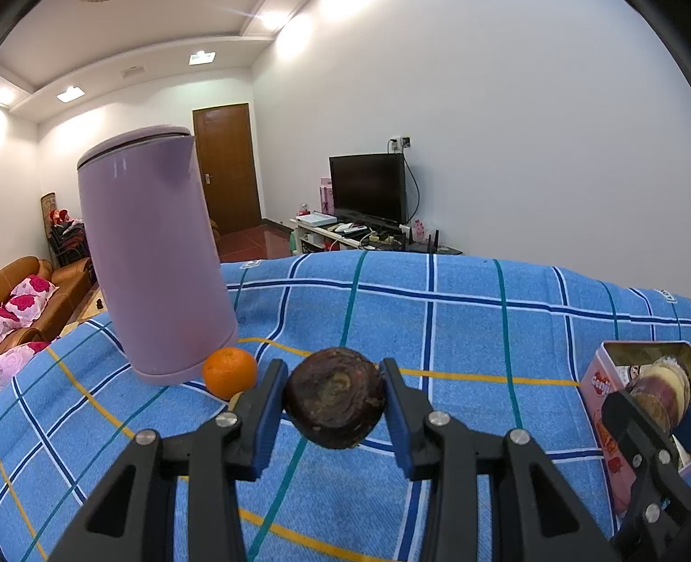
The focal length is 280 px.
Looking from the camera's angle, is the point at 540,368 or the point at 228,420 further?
the point at 540,368

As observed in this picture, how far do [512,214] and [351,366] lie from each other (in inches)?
55.47

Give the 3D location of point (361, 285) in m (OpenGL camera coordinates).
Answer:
(0.017, -0.005, -0.292)

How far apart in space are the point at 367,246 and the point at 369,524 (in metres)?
1.539

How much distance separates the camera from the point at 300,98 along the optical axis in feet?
8.138

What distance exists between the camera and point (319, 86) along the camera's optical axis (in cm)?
216.1

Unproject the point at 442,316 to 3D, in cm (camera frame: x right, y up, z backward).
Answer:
(9.4, -3.4, -25.7)

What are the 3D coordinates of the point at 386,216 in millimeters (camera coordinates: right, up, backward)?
(270, 422, -1772)

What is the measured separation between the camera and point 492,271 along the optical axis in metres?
0.273

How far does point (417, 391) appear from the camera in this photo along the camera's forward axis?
92 millimetres

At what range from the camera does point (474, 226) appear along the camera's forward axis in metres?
1.394

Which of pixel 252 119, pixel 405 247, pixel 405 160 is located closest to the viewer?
pixel 405 247

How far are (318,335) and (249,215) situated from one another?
14.330 ft

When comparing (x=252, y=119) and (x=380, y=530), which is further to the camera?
(x=252, y=119)

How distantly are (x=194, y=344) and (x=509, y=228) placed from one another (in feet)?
4.678

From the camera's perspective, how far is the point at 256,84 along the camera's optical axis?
334.4cm

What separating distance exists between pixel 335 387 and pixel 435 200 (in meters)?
1.656

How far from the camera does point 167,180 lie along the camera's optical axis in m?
0.179

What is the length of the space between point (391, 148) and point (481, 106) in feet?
2.335

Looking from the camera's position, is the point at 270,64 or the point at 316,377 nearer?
the point at 316,377

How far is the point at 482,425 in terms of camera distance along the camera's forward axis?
6.63 inches

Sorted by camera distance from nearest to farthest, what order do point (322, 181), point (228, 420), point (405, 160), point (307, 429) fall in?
point (228, 420), point (307, 429), point (405, 160), point (322, 181)

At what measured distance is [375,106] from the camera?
1.716 meters
